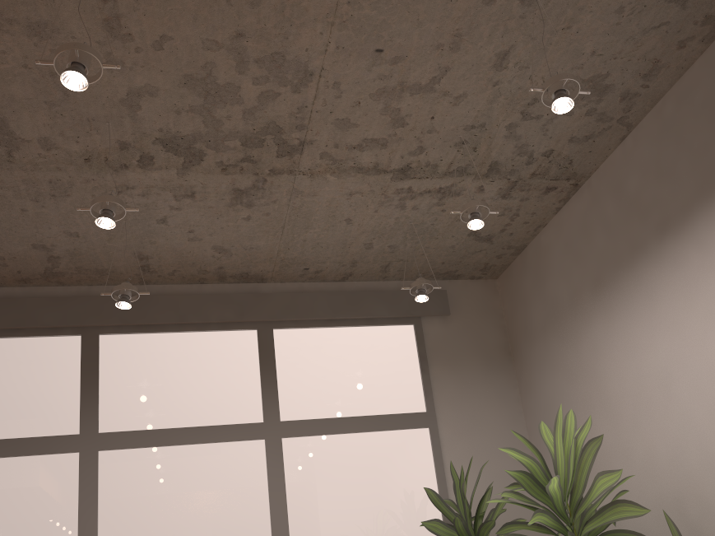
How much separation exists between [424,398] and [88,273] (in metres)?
2.15

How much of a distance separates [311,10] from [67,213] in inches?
68.8

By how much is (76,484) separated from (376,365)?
6.11 feet

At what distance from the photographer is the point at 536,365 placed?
445 cm

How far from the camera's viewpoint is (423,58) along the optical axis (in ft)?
9.53

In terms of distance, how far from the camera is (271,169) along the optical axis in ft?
11.4

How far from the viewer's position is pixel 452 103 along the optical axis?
3.18 metres

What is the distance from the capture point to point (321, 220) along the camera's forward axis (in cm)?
398

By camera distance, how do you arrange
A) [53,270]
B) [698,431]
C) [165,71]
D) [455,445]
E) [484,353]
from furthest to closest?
[484,353] > [455,445] > [53,270] > [698,431] > [165,71]

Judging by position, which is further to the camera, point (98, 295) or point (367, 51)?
point (98, 295)

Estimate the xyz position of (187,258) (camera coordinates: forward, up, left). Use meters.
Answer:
(4.21, 0.05, 0.98)

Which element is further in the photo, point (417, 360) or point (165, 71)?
point (417, 360)

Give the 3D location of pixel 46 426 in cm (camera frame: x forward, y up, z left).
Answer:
(399, -87, 172)

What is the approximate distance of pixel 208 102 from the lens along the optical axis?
3001 mm

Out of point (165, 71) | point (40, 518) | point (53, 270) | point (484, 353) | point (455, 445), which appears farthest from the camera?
point (484, 353)

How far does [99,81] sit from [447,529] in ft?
8.76

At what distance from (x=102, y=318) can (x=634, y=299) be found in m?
2.95

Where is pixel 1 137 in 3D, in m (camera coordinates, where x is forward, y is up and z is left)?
(3.05, 0.53, 1.46)

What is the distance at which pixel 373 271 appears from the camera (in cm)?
467

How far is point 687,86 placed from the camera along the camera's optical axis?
316 centimetres

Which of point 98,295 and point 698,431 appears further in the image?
point 98,295

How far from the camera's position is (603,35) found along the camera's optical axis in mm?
2904

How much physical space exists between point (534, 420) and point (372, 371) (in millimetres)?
1063
